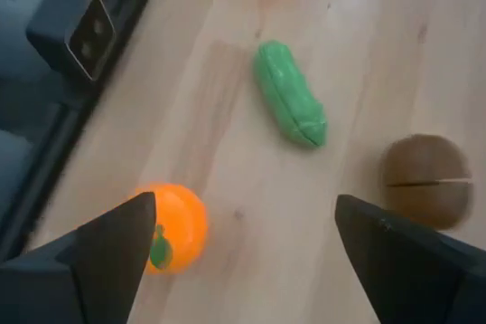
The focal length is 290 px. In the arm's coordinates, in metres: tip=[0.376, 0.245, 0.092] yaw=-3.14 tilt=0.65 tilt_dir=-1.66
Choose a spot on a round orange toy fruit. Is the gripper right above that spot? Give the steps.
Round orange toy fruit: pixel (181, 231)
Where the gripper would land: (226, 228)
Error right in the picture ~ -0.029 m
Error up in the picture ~ -0.005 m
Picture right, in the arm's axes = (cos(yaw), sin(yaw)) = (cos(-3.14), sin(-3.14)) = (-1.000, -0.002)
Picture up, in the arm's axes = (-sin(yaw), cos(yaw)) = (0.002, -1.000)
Move = error right * picture right + error up * picture up = -0.029 * (-1.000, -0.002) + (-0.005) * (0.002, -1.000) = (0.029, 0.005) m
Goal = tip + move = (0.376, 0.245) + (0.029, 0.005) = (0.405, 0.250) m
Length of the move = sqrt(0.029**2 + 0.005**2) = 0.029 m
Lined up (within 0.02 m)? 0.029 >= 0.02, so no
